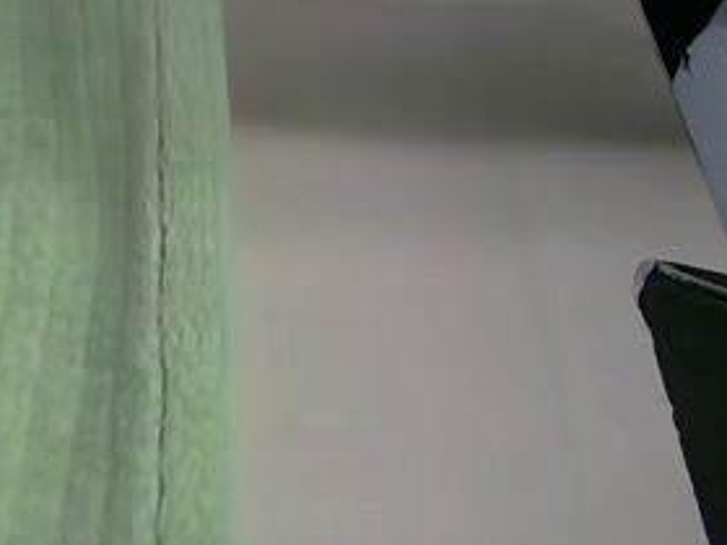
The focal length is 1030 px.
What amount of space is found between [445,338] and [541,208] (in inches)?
2.19

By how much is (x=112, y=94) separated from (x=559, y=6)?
0.163 meters

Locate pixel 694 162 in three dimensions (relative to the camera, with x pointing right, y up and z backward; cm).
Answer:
(9.3, 3.2, -30.6)

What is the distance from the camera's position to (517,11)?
1.168 ft

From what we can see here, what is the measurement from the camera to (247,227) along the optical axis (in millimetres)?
275

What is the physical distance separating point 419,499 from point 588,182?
0.116m

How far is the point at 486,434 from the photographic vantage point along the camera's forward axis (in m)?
0.237

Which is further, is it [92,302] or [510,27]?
[510,27]

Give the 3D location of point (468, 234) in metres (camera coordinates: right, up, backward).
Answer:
(0.027, 0.010, -0.281)

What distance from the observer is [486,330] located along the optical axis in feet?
0.848

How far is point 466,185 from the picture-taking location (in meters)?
0.293

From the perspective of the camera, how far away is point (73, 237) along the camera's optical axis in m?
0.266

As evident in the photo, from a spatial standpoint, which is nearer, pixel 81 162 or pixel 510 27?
pixel 81 162

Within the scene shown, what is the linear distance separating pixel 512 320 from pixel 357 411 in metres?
0.048

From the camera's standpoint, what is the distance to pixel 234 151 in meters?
0.292

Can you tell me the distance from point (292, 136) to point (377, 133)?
25mm

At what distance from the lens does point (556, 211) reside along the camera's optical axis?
0.290 meters

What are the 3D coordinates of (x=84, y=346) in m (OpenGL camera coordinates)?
(-0.069, -0.018, -0.247)

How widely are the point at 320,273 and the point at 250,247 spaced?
0.020 meters

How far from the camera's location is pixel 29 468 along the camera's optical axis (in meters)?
0.224
